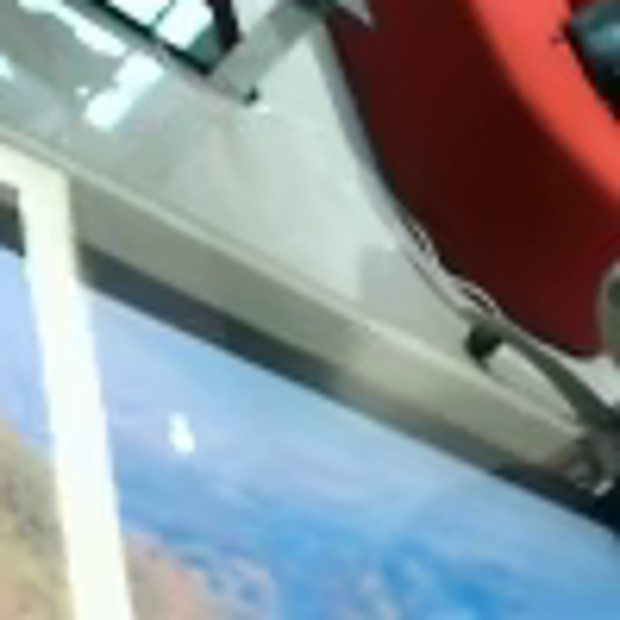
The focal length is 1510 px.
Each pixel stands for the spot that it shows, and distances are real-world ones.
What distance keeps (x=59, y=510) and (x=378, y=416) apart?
0.380 m

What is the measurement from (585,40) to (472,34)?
1.003 meters

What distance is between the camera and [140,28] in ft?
11.395

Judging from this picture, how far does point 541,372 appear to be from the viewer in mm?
4025

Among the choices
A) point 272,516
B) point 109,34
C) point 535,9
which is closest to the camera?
point 272,516

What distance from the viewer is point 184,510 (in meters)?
0.818

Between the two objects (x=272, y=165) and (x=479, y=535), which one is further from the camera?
(x=272, y=165)

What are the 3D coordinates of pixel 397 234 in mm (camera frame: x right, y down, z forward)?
(221, -188, 3832)

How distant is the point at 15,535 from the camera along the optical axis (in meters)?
0.703

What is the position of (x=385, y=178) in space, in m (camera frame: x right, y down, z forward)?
(0.203, -0.353, 4.113)

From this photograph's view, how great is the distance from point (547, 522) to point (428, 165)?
304.3 centimetres

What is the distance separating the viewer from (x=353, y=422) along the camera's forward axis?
1.038 m

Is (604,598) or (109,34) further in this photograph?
(109,34)

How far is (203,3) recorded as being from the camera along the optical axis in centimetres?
362.0

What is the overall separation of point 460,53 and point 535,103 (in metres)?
0.262

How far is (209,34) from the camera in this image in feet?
11.846

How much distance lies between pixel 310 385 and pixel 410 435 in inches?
3.98

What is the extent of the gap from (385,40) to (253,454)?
3.516m

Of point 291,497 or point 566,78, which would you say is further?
point 566,78

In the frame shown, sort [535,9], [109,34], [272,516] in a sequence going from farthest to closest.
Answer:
[535,9]
[109,34]
[272,516]

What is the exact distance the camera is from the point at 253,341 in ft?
3.338

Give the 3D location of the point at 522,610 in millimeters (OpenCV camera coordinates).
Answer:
(148, 208, 1028)

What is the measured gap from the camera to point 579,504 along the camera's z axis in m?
1.292
